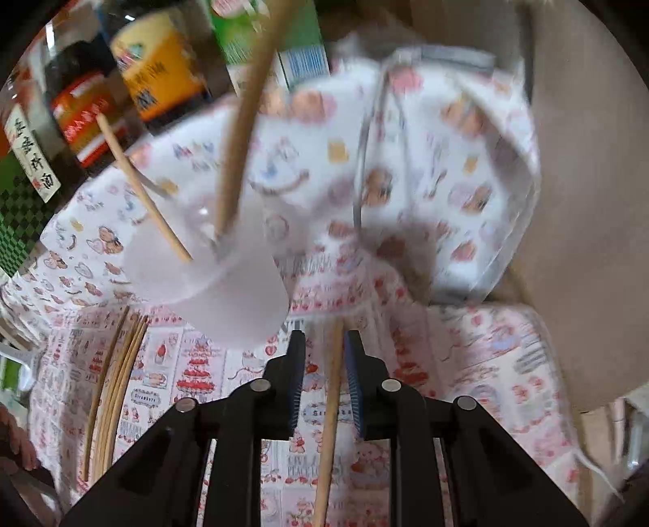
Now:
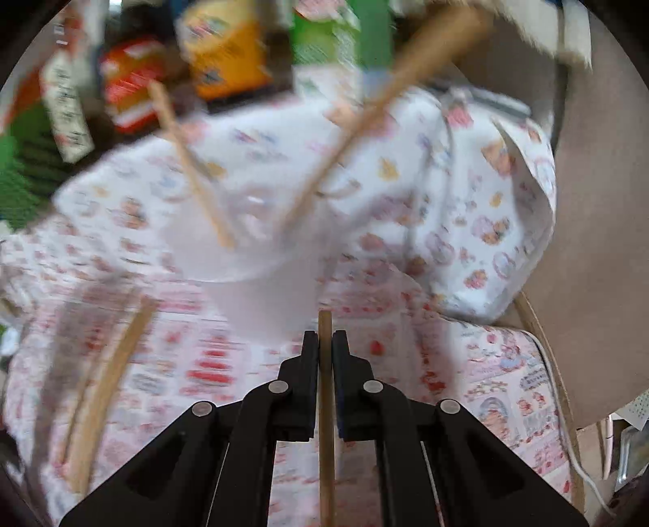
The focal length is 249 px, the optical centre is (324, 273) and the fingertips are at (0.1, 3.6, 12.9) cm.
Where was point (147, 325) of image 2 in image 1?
[141, 341]
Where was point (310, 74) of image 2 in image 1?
[241, 72]
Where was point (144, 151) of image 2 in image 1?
[104, 182]
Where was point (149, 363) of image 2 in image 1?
[145, 378]
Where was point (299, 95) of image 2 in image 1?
[237, 95]
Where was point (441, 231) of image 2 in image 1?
[410, 207]
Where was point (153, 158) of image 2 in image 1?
[112, 187]
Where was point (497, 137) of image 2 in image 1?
[457, 96]
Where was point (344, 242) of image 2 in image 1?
[309, 234]
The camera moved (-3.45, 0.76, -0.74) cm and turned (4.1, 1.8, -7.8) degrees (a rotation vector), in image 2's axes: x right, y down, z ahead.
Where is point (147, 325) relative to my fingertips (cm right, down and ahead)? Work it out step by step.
Same point in image 1: (141, 341)
Lens distortion: too large to triangulate
Depth by eye ≈ 20.3 cm
Right of the camera ≈ -18.1 cm
Down from the camera ≈ 5.3 cm
Offset = (right, down, depth) - fingertips = (-18.1, 5.3, 20.3) - (0.1, 3.6, 12.9) = (-18.2, 1.7, 7.4) cm
Between the fingers? no
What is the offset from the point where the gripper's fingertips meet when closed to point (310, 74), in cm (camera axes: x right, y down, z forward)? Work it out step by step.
Same point in image 1: (241, 72)
Lens distortion: too large to triangulate
Depth by eye ≈ 14.5 cm
Right of the camera ≈ -1.0 cm
Down from the camera ≈ -15.1 cm
Offset = (right, down, depth) - fingertips = (-1.0, -15.1, 14.5) - (0.1, 3.6, 12.9) = (-1.1, -18.7, 1.6) cm
Between the fingers? no
